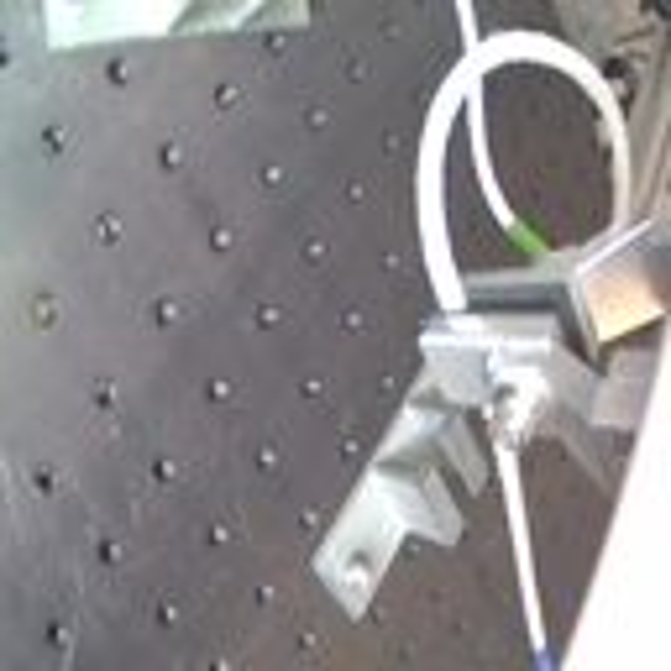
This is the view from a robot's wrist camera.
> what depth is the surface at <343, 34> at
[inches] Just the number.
7.4
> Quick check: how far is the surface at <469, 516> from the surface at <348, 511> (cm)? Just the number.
7.1
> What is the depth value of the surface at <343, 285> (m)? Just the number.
0.190
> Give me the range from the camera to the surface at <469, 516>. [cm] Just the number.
23.3
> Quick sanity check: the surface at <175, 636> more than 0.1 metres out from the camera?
Yep.
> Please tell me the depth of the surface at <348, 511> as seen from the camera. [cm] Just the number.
19.0
